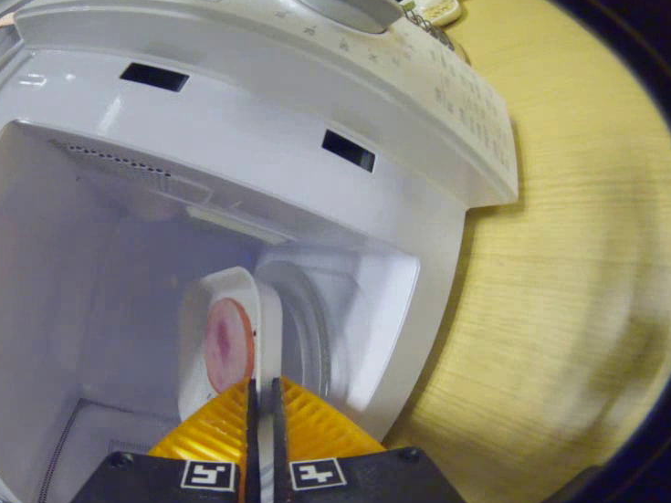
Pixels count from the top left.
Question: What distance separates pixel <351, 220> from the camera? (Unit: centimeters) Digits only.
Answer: 11.9

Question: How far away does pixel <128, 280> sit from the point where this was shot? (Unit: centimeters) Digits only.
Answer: 24.5

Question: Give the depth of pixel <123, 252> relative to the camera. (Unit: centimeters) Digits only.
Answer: 24.1

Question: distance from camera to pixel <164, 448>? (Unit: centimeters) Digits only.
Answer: 6.0

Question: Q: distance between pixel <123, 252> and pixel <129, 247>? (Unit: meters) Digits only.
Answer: 0.008

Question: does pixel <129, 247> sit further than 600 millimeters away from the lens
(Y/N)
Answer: N.

